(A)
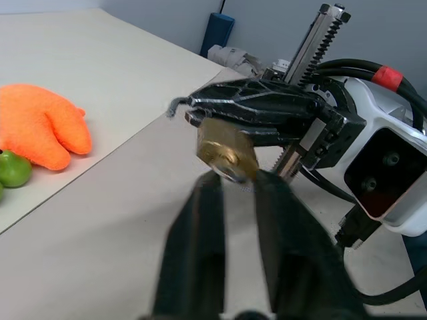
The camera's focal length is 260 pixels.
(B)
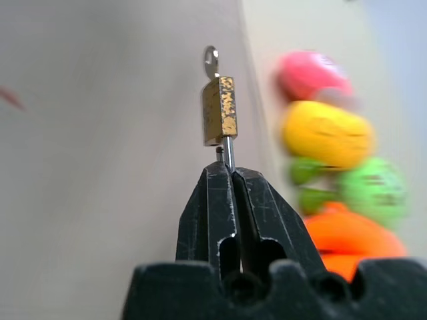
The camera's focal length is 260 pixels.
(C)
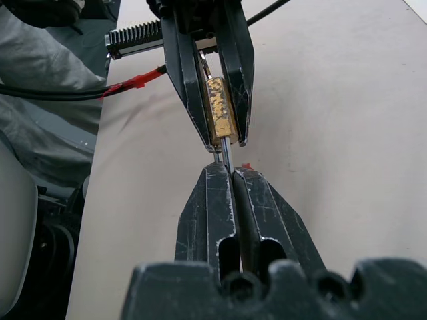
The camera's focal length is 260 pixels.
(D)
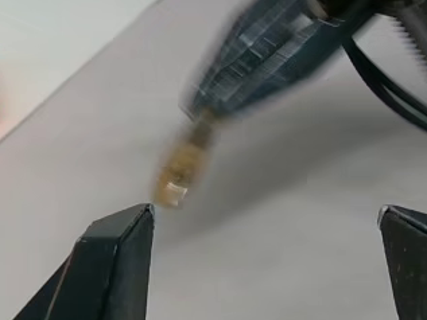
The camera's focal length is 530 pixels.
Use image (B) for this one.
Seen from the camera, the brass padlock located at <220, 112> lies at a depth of 10 cm.
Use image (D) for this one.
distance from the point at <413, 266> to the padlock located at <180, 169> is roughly 8 cm
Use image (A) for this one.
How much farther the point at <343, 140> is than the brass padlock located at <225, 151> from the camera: 5 cm.
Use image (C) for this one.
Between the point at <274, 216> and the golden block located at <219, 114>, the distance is 5 cm.
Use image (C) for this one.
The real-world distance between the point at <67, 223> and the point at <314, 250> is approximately 34 cm.
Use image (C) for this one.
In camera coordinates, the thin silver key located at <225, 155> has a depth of 10 cm.
